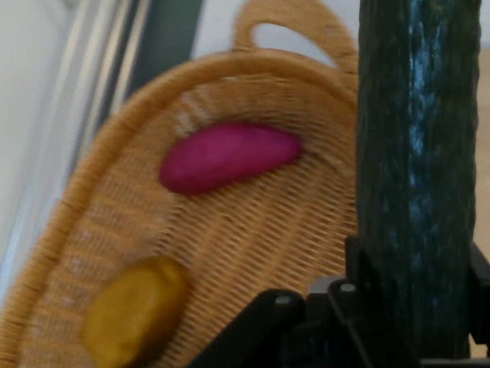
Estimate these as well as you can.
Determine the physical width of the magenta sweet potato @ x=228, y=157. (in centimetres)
about 4.4 centimetres
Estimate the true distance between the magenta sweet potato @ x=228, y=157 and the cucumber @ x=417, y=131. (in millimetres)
about 284 millimetres
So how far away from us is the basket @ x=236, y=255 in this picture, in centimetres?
about 43.3 centimetres
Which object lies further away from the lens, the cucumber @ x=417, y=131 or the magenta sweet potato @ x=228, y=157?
the magenta sweet potato
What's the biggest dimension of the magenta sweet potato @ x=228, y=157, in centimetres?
about 10.7 centimetres
